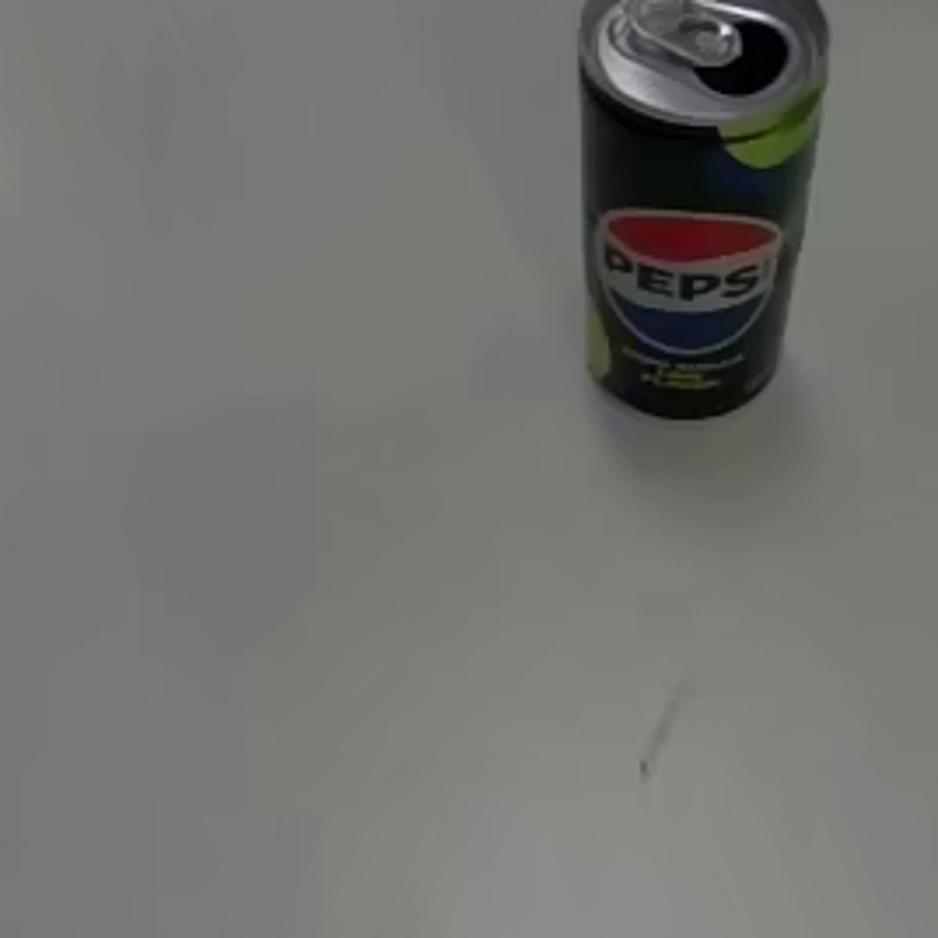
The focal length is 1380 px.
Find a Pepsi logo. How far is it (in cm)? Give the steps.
Position in the image: (670, 281)
Edges: (600, 283), (775, 283)
Span in pixels = 775 - 600 = 175 px
Physical span ≈ 4.1 cm
Distance = focal length · physical span / span in pixels = 1380 · 4.1 / 175 = 32.3 cm
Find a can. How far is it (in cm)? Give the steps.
Position in the image: (698, 110)
Edges: (586, 185), (806, 185)
Span in pixels = 806 - 586 = 220 px
Physical span ≈ 4.8 cm
Distance = focal length · physical span / span in pixels = 1380 · 4.8 / 220 = 30.1 cm
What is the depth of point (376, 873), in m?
0.297
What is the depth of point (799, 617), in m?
0.333
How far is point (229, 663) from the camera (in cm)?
32.0
